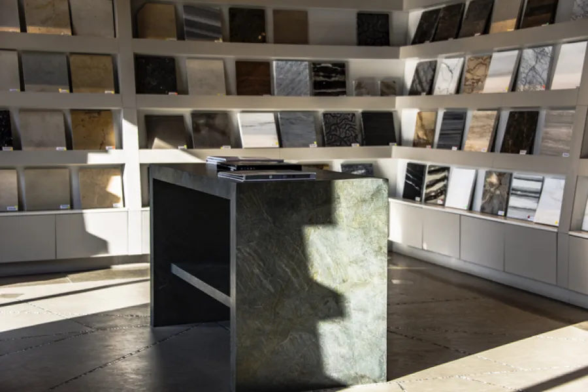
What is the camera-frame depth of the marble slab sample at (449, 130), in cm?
673.0
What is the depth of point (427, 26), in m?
7.12
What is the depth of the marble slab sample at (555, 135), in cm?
558.2
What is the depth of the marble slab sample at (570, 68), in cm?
549.2
